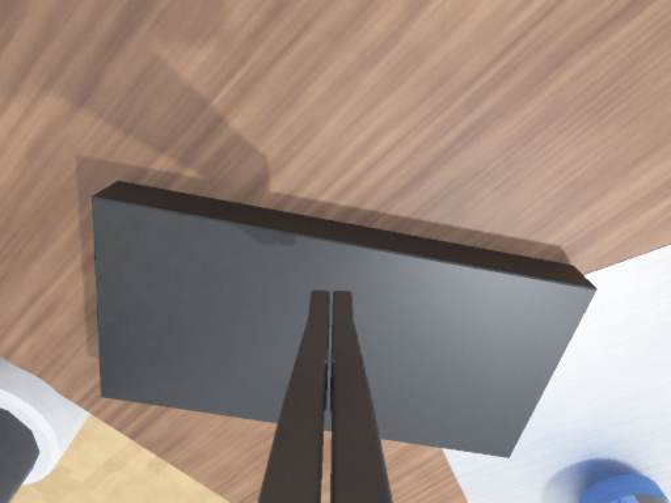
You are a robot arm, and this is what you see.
Which is farther away in this picture, point column 591, row 315 or point column 558, row 108?
point column 591, row 315

Which is farther away in this picture, point column 12, row 427 or point column 388, row 170?
point column 12, row 427

Which is farther away in this picture, point column 324, row 236 or point column 399, row 439?
point column 399, row 439

Distance between point column 60, row 106 and the box at column 244, row 311 please
13 cm

